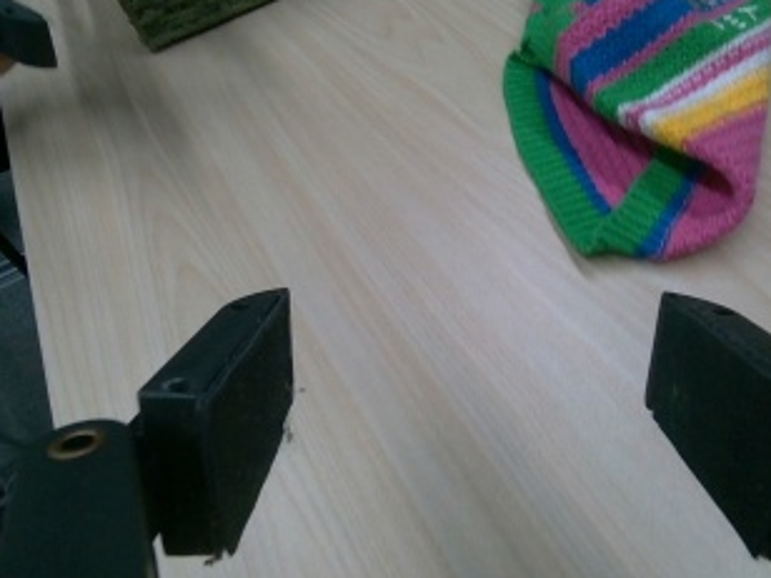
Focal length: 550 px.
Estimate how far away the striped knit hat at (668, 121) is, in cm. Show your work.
True size ≈ 10.8 cm
Endpoints: (511, 121), (764, 121)
Size in the image = 764 - 511 = 253 px
Depth = focal length · true size / size in the image = 550 · 10.8 / 253 = 23.5 cm
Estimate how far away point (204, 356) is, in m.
0.073
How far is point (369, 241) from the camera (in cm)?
24.3
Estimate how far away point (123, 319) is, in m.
0.241
